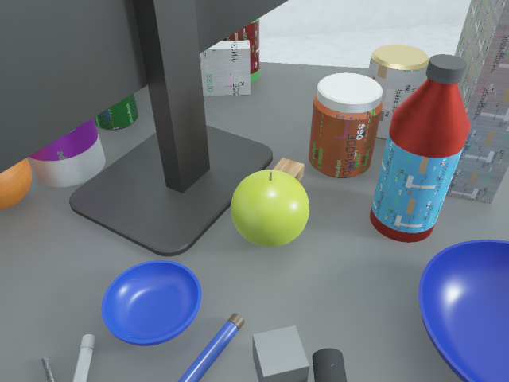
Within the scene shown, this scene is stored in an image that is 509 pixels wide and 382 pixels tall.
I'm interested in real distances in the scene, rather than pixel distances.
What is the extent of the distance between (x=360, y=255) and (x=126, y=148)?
0.344m

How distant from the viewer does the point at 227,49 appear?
659 millimetres

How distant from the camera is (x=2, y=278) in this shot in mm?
432

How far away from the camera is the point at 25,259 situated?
450 mm

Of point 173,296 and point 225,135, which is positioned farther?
point 225,135

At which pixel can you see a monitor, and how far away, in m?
(102, 68), 0.380 m

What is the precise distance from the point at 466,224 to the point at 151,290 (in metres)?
0.344

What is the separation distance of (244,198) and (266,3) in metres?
0.303

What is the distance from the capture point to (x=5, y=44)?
0.986 ft

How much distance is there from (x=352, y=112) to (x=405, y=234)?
143 mm

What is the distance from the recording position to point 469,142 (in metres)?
0.468

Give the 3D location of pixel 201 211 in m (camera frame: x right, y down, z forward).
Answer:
(-0.059, 0.023, 0.488)

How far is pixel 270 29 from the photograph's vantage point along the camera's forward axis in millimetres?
3030

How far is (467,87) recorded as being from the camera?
0.470 metres

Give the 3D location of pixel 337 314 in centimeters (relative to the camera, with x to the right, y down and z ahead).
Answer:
(7.6, 11.3, 39.8)

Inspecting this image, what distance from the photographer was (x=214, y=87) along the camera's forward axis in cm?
69.9

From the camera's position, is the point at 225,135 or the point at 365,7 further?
the point at 365,7

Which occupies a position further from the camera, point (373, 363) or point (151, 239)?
point (151, 239)

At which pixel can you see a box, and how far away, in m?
[226,68], 0.678 m
